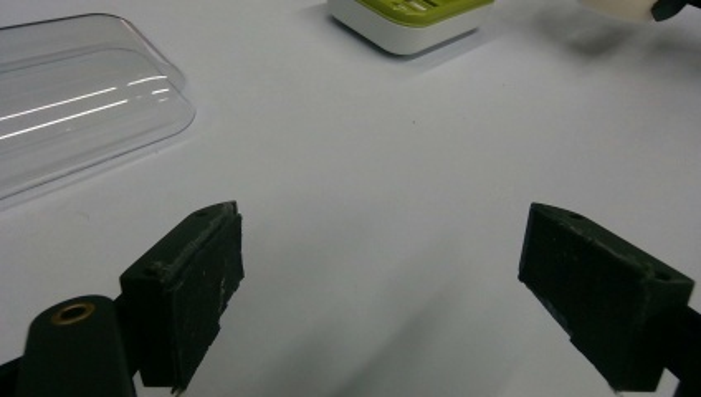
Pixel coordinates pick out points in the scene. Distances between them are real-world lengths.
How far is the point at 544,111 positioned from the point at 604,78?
0.341 ft

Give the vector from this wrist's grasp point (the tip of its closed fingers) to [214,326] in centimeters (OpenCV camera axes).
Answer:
(-4.1, 2.2, -3.3)

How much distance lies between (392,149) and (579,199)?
0.12 meters

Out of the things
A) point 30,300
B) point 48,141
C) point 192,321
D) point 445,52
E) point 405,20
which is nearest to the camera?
point 192,321

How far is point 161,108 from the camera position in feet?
0.67

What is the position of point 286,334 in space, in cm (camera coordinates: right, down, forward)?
(-2.4, 5.4, 14.0)

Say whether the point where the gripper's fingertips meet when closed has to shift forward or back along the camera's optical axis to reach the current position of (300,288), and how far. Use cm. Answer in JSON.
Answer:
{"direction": "forward", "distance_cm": 4.0}

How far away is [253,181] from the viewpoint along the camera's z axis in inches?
7.28

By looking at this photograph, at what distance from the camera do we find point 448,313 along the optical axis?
155 millimetres

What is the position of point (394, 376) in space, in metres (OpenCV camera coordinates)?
(0.017, 0.068, 0.136)

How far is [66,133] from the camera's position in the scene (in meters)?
0.18

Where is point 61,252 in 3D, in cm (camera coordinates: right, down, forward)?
(-12.0, 2.3, 14.8)

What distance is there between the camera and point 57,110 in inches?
7.37

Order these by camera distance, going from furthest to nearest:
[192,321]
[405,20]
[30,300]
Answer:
[405,20]
[30,300]
[192,321]

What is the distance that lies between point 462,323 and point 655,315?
0.307ft

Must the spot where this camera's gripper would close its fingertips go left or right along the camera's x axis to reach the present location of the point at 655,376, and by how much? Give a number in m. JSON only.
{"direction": "right", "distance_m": 0.049}

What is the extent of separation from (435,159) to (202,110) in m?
0.14

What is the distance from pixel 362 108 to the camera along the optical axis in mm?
235

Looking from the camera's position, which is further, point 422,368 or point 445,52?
point 445,52

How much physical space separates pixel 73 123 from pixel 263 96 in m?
0.10

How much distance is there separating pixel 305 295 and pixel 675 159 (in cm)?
27.9

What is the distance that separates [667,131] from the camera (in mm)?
274

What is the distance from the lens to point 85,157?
0.577 ft

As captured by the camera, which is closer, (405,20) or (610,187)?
(610,187)

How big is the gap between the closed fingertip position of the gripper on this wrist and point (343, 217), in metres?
0.07

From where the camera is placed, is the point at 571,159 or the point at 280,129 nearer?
the point at 280,129

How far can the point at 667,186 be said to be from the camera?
232 millimetres
